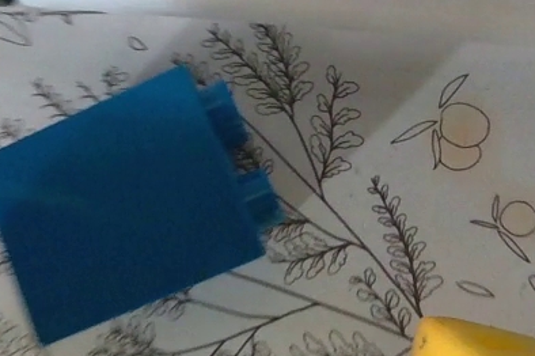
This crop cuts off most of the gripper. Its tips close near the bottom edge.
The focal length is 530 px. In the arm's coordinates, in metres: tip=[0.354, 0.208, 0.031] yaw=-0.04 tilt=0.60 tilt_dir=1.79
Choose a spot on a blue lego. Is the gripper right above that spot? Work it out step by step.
Blue lego: pixel (121, 204)
Spot straight below the gripper: (208, 331)
Error right in the picture ≈ -0.008 m
Error up in the picture ≈ 0.025 m
Picture right, in the arm's axes = (cos(yaw), sin(yaw)) = (cos(-0.04), sin(-0.04)) = (0.999, -0.040)
Picture up, in the arm's axes = (-sin(yaw), cos(yaw)) = (0.040, 0.999)
Move = error right × picture right + error up × picture up = -0.008 × (0.999, -0.040) + 0.025 × (0.040, 0.999) = (-0.007, 0.025) m
New position = tip + move = (0.354, 0.208) + (-0.007, 0.025) = (0.347, 0.233) m
Distance to move = √((-0.007)² + 0.025²) = 0.026 m
Lined up (within 0.02 m)? 0.026 ≥ 0.02, so no
